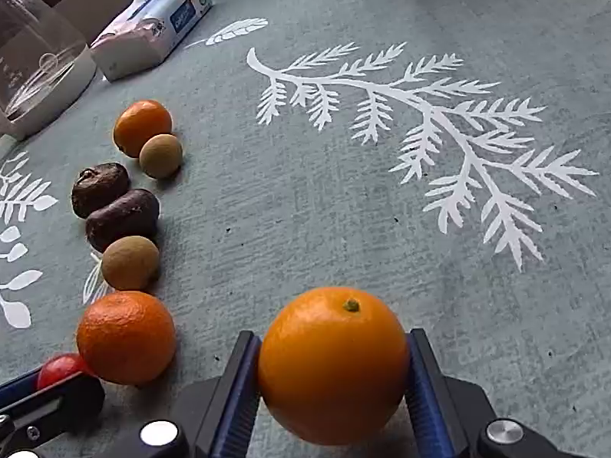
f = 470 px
Comparing how far the small orange at (334,354) and the brown-green round fruit at (129,261) are from the camera, the farther is the brown-green round fruit.
From the image, the width of the small orange at (334,354) is estimated at 0.034 m.
